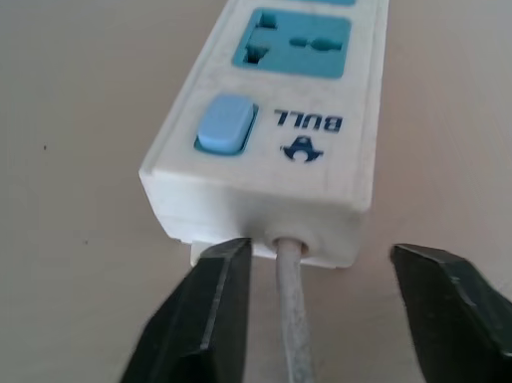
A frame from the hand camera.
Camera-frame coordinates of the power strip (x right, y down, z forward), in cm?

(-0.8, -1.5, 10.2)

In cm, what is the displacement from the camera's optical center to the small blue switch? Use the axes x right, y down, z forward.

(-1.6, -2.5, 10.4)

